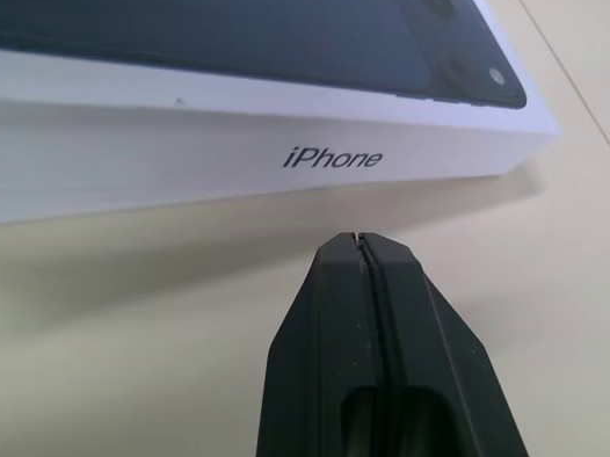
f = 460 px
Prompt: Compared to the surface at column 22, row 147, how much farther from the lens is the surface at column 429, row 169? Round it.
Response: Something like 5 cm.

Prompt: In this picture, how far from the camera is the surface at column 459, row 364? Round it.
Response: It's roughly 6 cm from the lens.

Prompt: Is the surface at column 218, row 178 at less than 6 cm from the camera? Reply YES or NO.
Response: NO

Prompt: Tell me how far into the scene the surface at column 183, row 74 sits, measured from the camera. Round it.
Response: About 8 cm.

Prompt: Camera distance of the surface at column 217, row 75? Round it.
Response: It's about 8 cm away.

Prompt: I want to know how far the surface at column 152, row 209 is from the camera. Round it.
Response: The camera is 10 cm from the surface at column 152, row 209.

